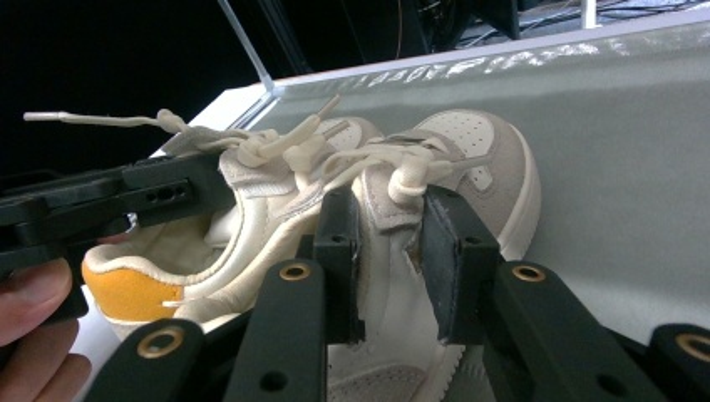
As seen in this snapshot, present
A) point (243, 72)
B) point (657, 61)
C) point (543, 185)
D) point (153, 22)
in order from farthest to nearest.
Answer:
1. point (243, 72)
2. point (153, 22)
3. point (657, 61)
4. point (543, 185)

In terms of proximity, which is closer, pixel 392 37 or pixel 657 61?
pixel 657 61

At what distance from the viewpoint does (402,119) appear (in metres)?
0.277

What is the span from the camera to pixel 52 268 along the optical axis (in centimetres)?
12.3

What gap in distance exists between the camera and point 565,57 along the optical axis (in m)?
0.251

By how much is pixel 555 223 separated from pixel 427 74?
0.640 feet

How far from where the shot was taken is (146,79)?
0.868 meters

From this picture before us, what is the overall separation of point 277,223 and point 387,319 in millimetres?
45

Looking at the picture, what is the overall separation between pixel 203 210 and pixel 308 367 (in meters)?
0.103

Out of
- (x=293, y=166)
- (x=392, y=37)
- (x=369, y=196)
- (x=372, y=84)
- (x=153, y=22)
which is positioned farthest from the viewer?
(x=392, y=37)

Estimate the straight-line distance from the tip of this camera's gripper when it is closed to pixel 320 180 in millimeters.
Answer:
24

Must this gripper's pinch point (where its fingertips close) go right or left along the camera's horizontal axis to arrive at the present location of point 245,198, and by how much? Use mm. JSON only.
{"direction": "left", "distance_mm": 45}

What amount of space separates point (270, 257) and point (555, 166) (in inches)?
5.93

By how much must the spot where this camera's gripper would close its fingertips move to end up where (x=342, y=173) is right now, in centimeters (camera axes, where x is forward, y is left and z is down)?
(0.1, 1.3, -1.5)

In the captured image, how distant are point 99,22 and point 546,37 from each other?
2.952 feet

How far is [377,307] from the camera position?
95 mm

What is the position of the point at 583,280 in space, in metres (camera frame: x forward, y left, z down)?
(0.137, -0.087, 0.030)

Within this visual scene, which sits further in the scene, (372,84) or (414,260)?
(372,84)

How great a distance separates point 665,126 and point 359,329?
0.622ft

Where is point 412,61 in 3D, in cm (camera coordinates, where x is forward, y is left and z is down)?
(34.5, -5.5, -13.3)

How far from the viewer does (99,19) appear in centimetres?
78.0

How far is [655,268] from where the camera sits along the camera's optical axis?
13.0 centimetres

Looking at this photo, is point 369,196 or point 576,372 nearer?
point 576,372

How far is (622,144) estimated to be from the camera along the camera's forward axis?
0.585ft

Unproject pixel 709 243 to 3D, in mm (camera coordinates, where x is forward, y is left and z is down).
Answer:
(130, -127, 15)

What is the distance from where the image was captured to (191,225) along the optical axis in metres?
0.148

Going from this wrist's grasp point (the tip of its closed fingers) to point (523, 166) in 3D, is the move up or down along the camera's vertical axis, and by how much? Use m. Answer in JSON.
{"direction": "up", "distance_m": 0.019}
